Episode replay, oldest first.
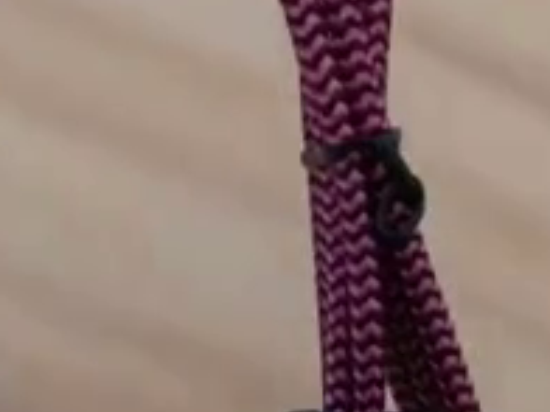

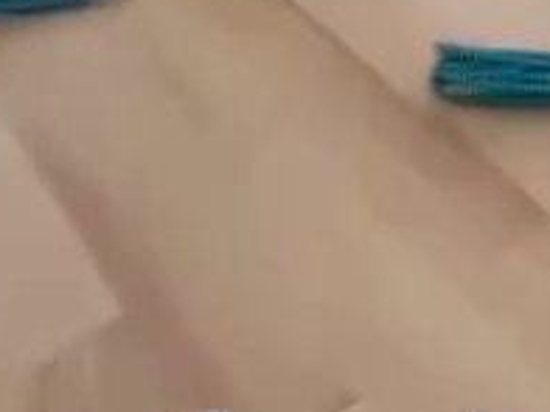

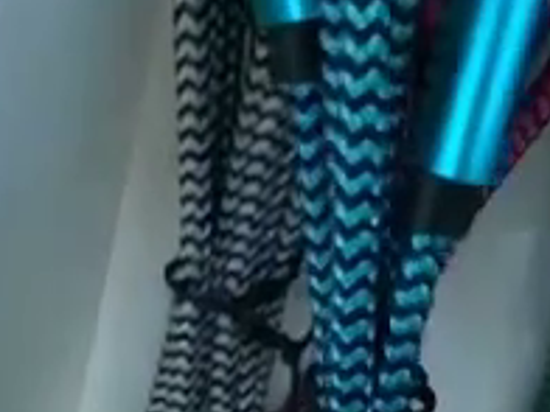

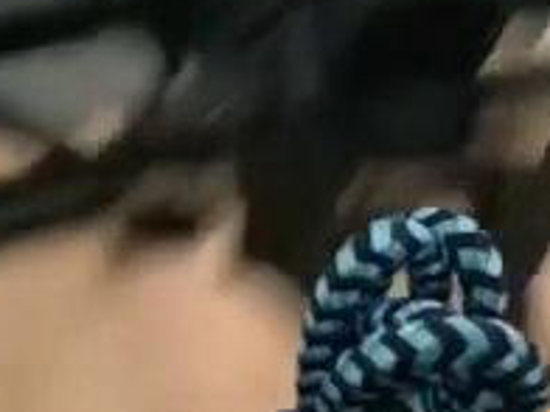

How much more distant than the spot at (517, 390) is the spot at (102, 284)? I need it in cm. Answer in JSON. {"result_cm": 50.8}
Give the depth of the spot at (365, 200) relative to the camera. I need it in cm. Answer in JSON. {"result_cm": 29.9}
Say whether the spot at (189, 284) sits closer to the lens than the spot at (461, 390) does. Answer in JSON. {"result": false}
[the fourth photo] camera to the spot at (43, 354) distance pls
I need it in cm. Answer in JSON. {"result_cm": 50.9}
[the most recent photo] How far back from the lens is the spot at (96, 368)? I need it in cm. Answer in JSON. {"result_cm": 49.1}
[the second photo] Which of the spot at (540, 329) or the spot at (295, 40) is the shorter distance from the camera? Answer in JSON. {"result": "spot at (540, 329)"}
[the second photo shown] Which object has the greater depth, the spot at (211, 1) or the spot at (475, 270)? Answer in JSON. {"result": "spot at (211, 1)"}
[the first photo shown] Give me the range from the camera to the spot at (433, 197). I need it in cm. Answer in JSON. {"result_cm": 21.5}
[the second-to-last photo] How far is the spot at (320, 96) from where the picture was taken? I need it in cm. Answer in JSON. {"result_cm": 9.1}
